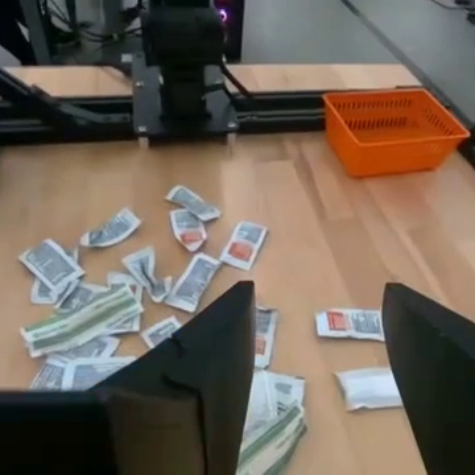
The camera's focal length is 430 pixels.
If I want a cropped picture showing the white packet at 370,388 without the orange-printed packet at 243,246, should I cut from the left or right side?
left
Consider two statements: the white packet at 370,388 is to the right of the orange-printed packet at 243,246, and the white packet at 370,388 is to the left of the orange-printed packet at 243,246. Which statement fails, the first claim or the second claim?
the second claim
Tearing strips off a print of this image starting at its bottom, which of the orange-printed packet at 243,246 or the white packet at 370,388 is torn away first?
the white packet
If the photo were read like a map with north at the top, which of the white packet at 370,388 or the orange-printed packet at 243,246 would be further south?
the white packet
